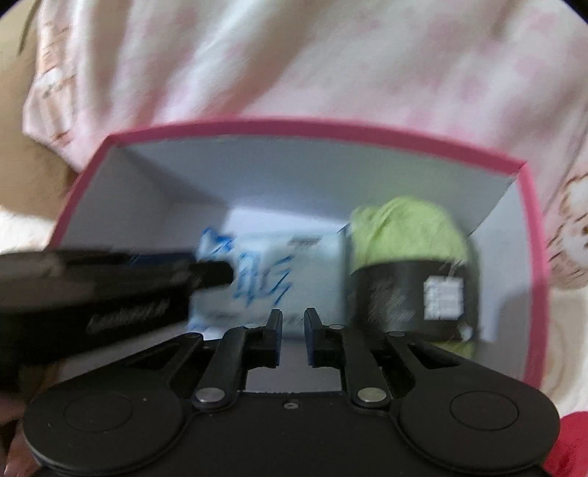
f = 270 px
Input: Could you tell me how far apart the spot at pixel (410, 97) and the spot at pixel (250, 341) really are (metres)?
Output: 0.149
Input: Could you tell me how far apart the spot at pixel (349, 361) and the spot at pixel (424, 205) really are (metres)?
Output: 0.110
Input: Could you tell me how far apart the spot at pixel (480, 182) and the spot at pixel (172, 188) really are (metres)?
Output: 0.252
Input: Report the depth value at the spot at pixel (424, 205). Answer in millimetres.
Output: 143
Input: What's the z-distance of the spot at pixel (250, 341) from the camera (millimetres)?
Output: 90
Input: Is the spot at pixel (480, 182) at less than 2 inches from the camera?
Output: No
